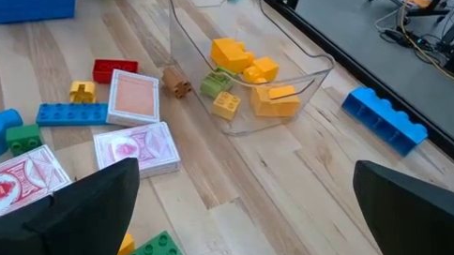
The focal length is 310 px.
(1) Going by the picture, should the blue brick located at (403, 133) be shifted right or left to make it less off-centre?
Solution: left
(2) If the blue brick located at (403, 133) were nudged slightly to the right from the camera's view, would the blue brick located at (403, 133) and the small yellow brick located at (224, 108) end up closer together or further apart?
Solution: further apart
